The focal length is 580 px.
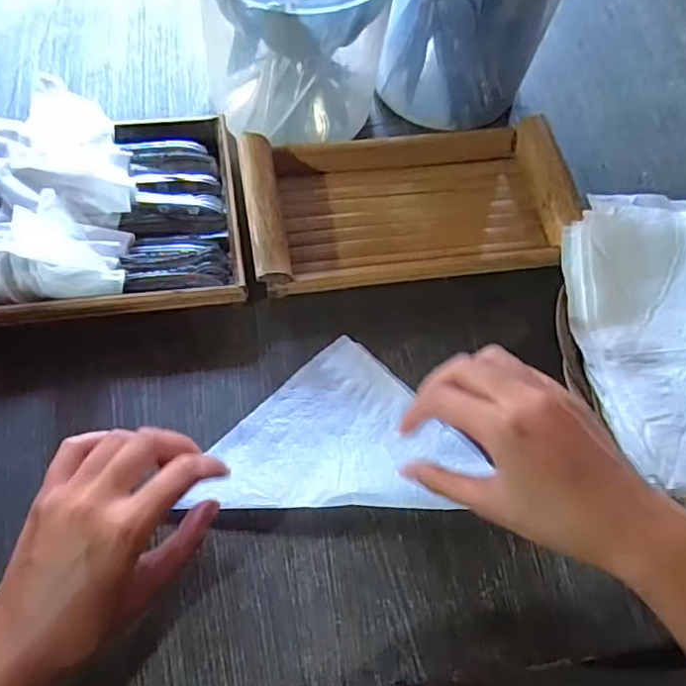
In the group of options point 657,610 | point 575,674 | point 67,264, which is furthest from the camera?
point 575,674

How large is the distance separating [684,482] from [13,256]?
17.44 inches

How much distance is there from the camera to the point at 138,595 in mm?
284

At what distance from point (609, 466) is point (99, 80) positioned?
50.5 centimetres

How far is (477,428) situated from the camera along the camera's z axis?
0.992 feet

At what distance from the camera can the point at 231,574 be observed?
33.7 centimetres

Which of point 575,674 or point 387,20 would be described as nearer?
point 387,20

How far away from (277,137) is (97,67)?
189 mm

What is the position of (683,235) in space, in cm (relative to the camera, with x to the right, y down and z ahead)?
(24.3, -7.5, 44.3)

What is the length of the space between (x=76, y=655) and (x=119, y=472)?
0.089 meters

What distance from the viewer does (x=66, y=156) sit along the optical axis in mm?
400

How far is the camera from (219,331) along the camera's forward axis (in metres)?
0.410

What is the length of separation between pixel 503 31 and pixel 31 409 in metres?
0.444

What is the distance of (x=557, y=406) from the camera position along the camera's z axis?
0.302 meters

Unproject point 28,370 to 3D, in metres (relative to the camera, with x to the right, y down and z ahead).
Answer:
(-0.214, 0.020, 0.378)

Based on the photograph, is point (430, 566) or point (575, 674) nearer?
point (430, 566)

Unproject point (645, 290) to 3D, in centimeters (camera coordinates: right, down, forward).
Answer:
(21.1, -3.4, 42.7)

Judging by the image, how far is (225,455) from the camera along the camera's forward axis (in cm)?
36.7

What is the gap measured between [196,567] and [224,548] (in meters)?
0.020

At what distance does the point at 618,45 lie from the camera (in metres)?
0.603

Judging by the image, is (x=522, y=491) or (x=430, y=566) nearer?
(x=522, y=491)

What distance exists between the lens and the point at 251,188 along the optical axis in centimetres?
42.5

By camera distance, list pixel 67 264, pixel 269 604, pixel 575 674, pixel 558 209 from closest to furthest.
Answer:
1. pixel 269 604
2. pixel 67 264
3. pixel 558 209
4. pixel 575 674
